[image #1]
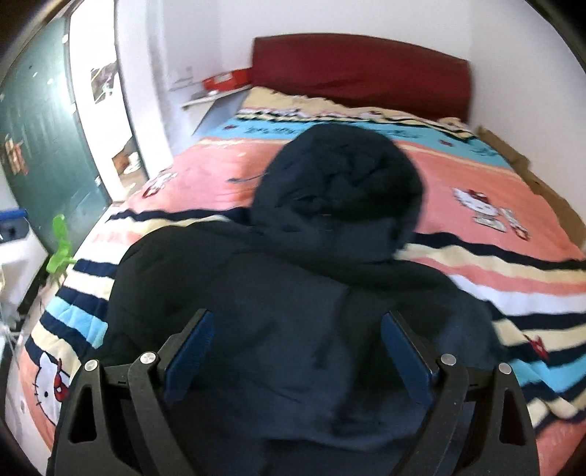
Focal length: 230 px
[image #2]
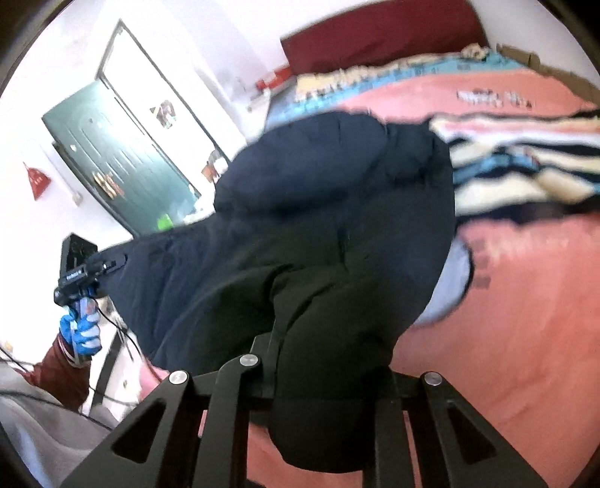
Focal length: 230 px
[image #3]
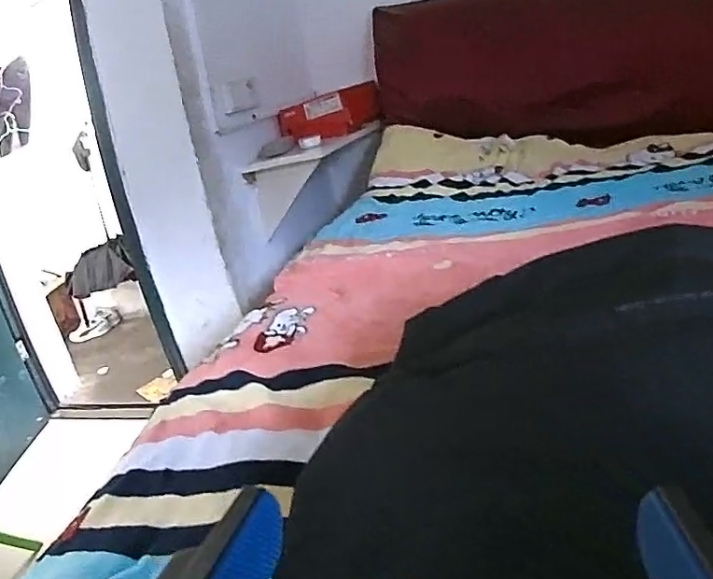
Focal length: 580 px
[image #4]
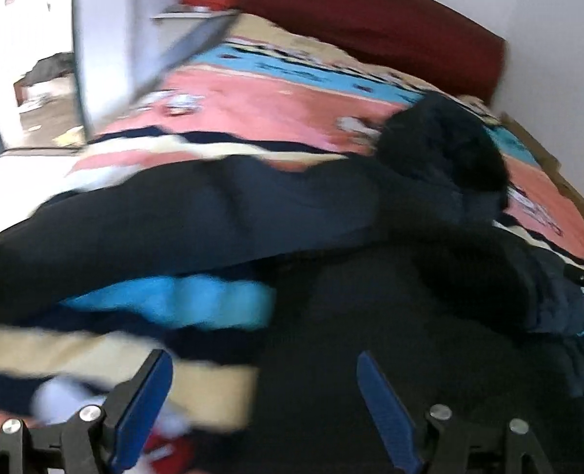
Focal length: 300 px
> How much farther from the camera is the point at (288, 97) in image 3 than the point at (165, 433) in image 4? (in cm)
163.3 centimeters
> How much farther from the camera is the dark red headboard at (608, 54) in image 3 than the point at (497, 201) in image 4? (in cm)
102.8 centimeters
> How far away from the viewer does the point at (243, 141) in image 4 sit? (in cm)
46.2 centimeters
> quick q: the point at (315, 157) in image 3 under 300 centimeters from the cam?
yes
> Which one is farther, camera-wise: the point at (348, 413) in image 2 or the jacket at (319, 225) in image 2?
the jacket at (319, 225) in image 2
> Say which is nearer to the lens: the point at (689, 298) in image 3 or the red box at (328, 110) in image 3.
the point at (689, 298) in image 3
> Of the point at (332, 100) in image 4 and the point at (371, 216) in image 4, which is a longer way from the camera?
the point at (332, 100) in image 4
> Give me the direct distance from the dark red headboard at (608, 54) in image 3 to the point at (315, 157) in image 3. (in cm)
90.7 centimeters
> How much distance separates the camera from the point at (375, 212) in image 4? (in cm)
34.0 centimeters
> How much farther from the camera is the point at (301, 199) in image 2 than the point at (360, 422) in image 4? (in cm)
10.7 centimeters
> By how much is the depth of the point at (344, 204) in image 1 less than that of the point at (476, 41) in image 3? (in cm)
117.4 centimeters
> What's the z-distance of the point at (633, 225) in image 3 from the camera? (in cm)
94.4 centimeters
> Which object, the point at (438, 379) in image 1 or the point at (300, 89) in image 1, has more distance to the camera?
the point at (300, 89) in image 1
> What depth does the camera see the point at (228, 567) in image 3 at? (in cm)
8.9 centimeters
